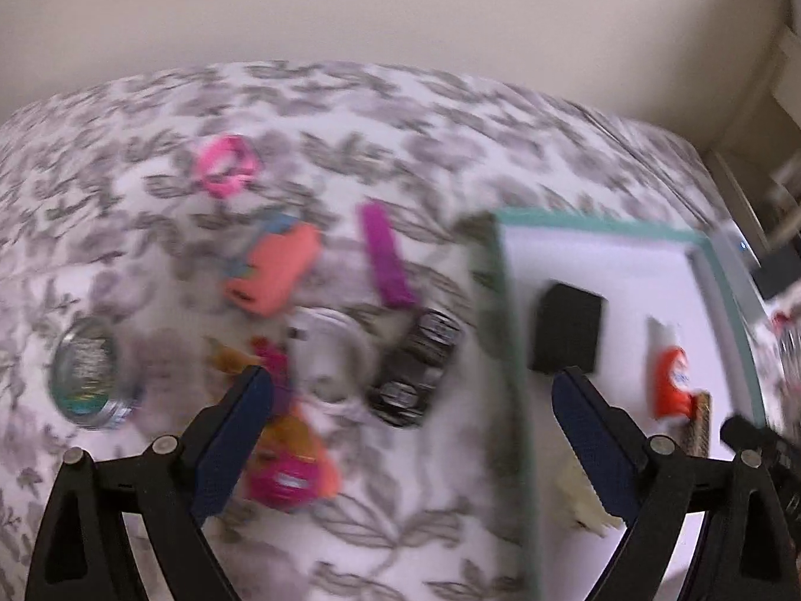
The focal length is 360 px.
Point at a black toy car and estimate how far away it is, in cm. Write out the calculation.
Position in the image: (413, 369)
Edge pixels: (387, 354), (440, 380)
Size in pixels = √((440 − 387)² + (380 − 354)²) = 59 px
Real size ≈ 2.9 cm
Depth = focal length × real size ÷ size in pixels = 360 × 2.9 ÷ 59 = 17.7 cm
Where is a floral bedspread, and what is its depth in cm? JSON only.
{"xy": [433, 531], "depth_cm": 15.7}
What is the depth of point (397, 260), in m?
0.234
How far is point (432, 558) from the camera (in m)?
0.149
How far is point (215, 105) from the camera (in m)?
0.321
